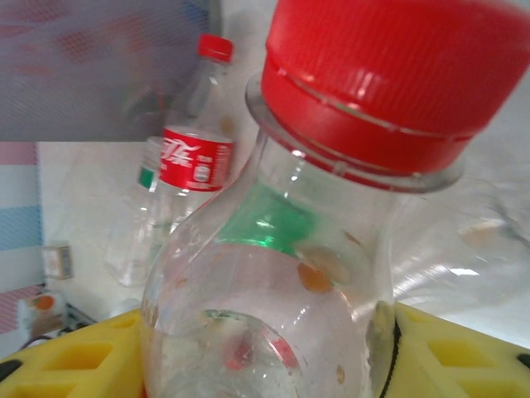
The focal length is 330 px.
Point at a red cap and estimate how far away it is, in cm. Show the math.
Pixel: (214, 47)
Endpoints: (199, 43), (232, 51)
Span in the image = √((232 - 199)² + (51 - 43)²) = 34 px
Actual span ≈ 2.8 cm
Depth = focal length · actual span / span in the image = 330 · 2.8 / 34 = 27.2 cm
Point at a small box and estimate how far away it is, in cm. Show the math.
Pixel: (55, 254)
Endpoints: (55, 244), (59, 278)
Span in the image = √((59 - 55)² + (278 - 244)²) = 34 px
Actual span ≈ 6.2 cm
Depth = focal length · actual span / span in the image = 330 · 6.2 / 34 = 60.2 cm
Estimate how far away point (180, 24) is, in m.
0.28
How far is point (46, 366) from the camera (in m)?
0.06
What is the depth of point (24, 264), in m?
0.69
